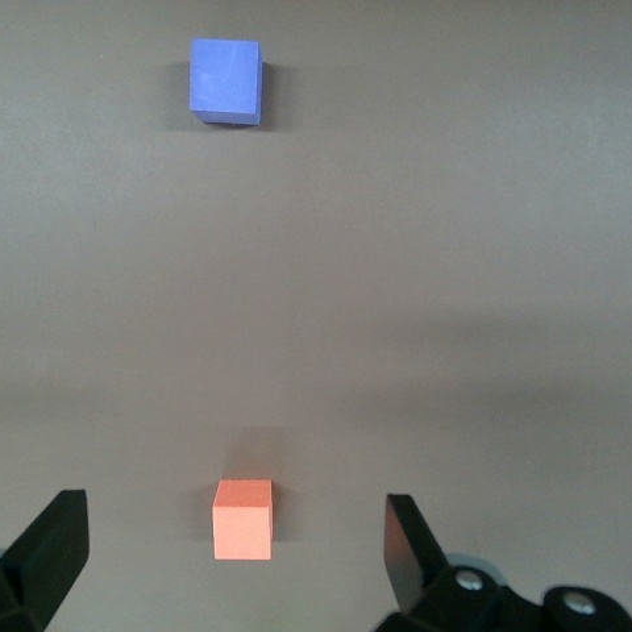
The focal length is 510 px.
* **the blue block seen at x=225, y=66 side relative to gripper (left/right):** left
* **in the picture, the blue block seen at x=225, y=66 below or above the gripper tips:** above
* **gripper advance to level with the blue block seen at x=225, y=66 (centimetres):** 31.2
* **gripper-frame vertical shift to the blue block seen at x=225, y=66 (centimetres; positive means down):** -24.6
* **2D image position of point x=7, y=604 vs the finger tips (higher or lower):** lower
